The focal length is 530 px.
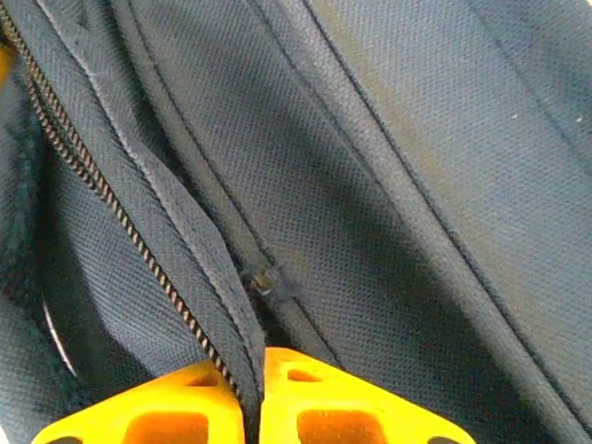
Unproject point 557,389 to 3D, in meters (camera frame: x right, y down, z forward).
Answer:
(0.046, 0.029, 0.099)

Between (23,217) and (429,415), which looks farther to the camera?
(23,217)

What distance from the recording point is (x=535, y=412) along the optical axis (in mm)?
100

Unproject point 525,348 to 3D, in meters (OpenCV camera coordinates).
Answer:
(0.041, 0.022, 0.099)

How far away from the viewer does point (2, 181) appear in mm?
105

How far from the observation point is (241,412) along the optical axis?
71 mm

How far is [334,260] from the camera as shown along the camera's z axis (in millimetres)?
105

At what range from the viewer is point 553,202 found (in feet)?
0.340

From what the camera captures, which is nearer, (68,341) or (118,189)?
(118,189)

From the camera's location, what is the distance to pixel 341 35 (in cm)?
10.0

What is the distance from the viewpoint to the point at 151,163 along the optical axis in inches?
3.43

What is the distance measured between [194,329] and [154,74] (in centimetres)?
5.7

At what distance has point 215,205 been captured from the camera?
0.339 feet

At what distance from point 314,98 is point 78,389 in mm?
76

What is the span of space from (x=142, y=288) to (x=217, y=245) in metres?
0.020

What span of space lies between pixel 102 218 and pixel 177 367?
3.3 centimetres

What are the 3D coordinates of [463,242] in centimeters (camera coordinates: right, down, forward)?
(3.0, 0.4, 9.9)

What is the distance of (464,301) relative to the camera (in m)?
0.100
